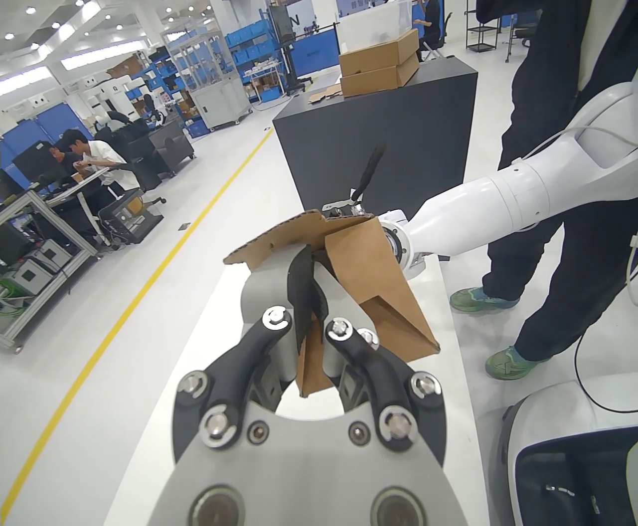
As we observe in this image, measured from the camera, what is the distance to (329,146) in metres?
0.969

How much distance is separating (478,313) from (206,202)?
277.2 centimetres

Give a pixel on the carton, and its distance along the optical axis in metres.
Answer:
[378, 279], 0.119 metres

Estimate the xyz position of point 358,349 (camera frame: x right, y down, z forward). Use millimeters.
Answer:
(16, 28, 79)

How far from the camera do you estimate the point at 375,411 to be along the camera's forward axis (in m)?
0.062

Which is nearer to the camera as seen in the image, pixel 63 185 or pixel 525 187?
pixel 525 187

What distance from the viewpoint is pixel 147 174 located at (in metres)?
3.564

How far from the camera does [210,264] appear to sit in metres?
1.909

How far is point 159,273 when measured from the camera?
2022mm

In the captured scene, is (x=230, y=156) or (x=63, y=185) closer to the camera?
(x=63, y=185)

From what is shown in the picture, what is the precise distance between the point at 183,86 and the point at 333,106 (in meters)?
6.058

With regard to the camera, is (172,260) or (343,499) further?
(172,260)

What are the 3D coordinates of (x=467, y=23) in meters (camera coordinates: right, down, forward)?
(3.036, -4.723, 4.131)

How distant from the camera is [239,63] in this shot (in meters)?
4.827

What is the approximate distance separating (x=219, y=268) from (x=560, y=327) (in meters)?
1.883

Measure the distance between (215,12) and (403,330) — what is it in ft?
22.737

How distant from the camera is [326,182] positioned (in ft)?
3.564

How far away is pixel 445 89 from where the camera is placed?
750 millimetres
